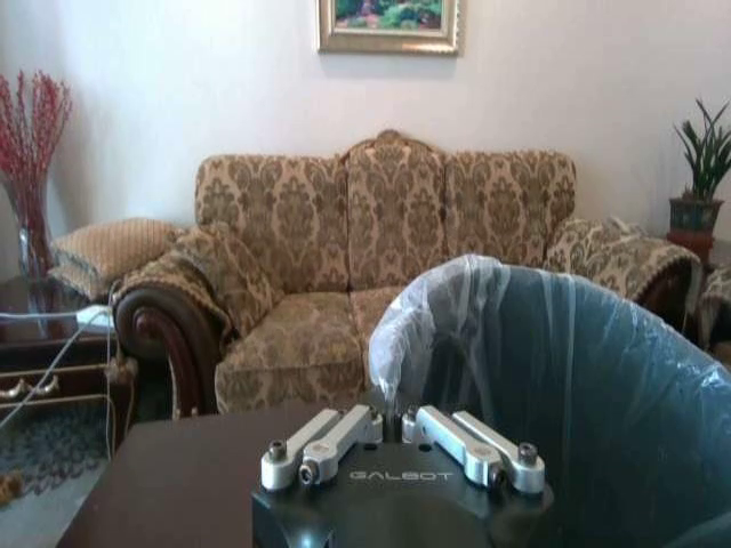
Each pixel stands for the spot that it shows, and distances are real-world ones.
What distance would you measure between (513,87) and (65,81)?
2.501 meters

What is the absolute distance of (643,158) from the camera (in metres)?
2.497

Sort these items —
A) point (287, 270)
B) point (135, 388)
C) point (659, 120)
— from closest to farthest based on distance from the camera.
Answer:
point (135, 388), point (287, 270), point (659, 120)

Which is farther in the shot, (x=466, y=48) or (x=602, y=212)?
(x=602, y=212)

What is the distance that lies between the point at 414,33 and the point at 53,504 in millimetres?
2391

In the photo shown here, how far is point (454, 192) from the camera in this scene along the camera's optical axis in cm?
203.1

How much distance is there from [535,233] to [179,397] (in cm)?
184.4

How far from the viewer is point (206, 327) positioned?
1.370 m

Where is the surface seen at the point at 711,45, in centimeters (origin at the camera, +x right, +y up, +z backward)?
(223.3, 111.6, -242.6)

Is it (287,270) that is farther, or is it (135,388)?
(287,270)

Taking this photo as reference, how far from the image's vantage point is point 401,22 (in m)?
2.139

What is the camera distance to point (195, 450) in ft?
2.851

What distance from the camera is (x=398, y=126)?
2.231 meters

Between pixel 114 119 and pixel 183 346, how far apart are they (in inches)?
49.90

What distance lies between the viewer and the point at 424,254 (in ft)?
6.577

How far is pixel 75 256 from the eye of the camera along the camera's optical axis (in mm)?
1633

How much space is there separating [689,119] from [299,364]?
2.865 m

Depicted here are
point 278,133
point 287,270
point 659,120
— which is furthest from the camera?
point 659,120

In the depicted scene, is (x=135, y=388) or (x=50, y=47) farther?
(x=50, y=47)

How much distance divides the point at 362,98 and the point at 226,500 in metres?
1.834

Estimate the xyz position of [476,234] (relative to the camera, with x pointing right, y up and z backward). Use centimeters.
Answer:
(58.5, 16.1, -202.5)

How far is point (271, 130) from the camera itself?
213.0 cm

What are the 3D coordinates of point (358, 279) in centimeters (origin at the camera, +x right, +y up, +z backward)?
(-6.1, -2.0, -195.6)
